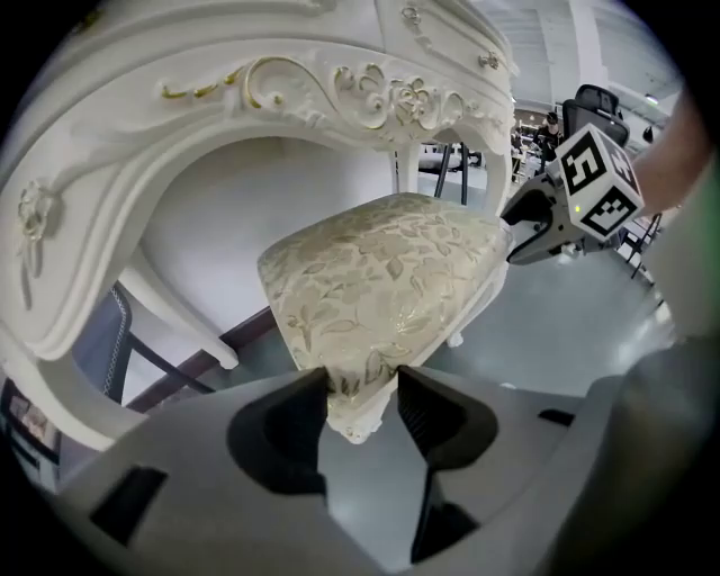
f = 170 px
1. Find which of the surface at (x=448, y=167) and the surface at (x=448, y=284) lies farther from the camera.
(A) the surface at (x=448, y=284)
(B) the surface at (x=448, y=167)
B
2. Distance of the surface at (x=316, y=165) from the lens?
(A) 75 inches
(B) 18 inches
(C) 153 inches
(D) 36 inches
B
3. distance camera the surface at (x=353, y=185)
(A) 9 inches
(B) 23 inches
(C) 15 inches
B
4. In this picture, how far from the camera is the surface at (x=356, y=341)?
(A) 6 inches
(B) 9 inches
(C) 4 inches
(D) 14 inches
C
